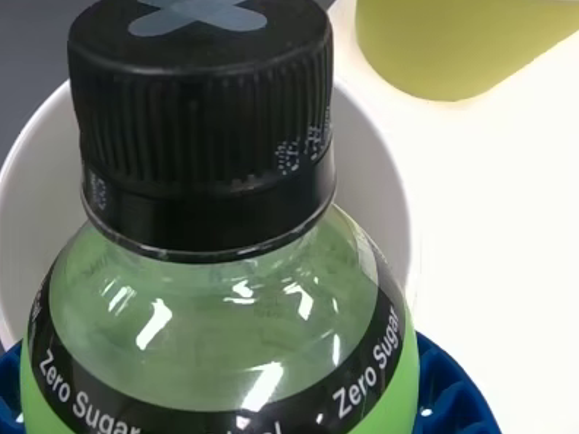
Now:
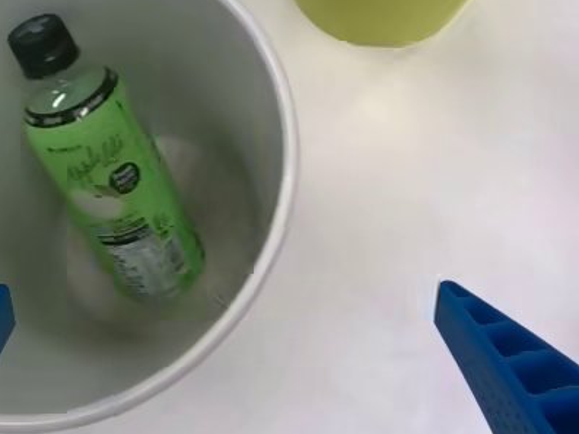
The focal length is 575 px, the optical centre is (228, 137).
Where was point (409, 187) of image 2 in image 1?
[457, 228]
